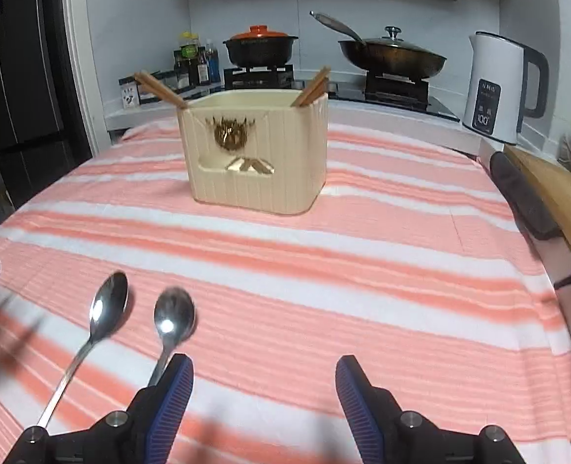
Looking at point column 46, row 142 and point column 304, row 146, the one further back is point column 46, row 142.
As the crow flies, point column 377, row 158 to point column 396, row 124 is 16 cm.
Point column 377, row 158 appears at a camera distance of 50 cm.
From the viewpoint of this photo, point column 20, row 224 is 38 cm away.
